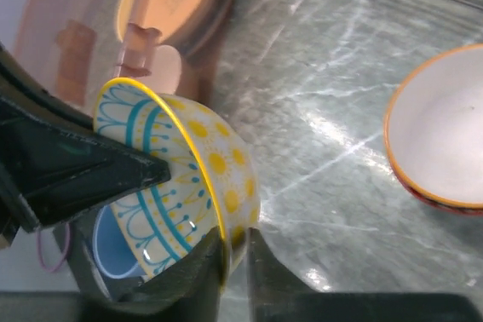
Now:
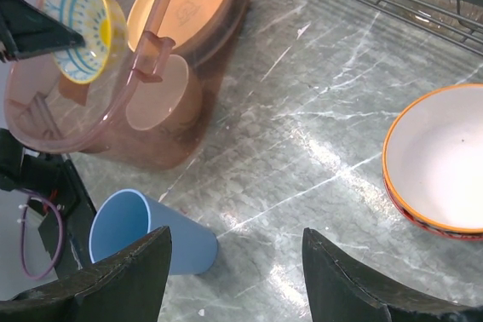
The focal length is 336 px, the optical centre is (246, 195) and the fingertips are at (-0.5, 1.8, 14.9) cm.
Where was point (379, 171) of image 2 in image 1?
[384, 148]
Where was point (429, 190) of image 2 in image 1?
[439, 164]
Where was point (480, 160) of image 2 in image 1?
out of view
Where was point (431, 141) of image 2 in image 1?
[438, 112]
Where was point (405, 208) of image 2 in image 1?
[412, 186]
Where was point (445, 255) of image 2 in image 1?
[459, 232]
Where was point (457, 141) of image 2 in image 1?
[466, 109]
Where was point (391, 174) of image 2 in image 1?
[394, 151]
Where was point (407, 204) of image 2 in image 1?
[413, 182]
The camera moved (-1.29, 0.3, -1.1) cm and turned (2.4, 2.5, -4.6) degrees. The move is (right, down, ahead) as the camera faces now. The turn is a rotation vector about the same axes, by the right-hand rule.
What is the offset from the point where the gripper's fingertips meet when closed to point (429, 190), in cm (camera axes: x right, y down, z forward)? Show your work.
Same point in image 1: (439, 164)
Lens distortion: small
Corrected for the turn = (439, 164) rotated by (-2.4, -2.5, 4.6) degrees = (421, 193)
Shift in x = 421 - 429 = -8 px, too small to triangulate
Depth by eye ≈ 27.3 cm
Right of the camera = (x - centre x) * depth / focal length = (429 - 246) * 27.3 / 336 = 14.9 cm
Down from the camera = (y - centre y) * depth / focal length = (190 - 195) * 27.3 / 336 = -0.4 cm
Offset = (right, down, depth) - fingertips = (14.9, -0.4, 27.3) - (-0.5, 1.8, 14.9) = (15.4, -2.2, 12.4) cm
Would closing now pinch that exact spot? no
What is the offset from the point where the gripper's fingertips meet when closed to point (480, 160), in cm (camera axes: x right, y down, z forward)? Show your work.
Same point in image 1: out of view, so can't triangulate
Depth by eye ≈ 27.3 cm
Right of the camera ≈ 19.2 cm
Down from the camera ≈ -2.8 cm
Offset = (right, down, depth) - fingertips = (19.2, -2.8, 27.3) - (-0.5, 1.8, 14.9) = (19.7, -4.6, 12.4) cm
Would closing now pinch that exact spot? no
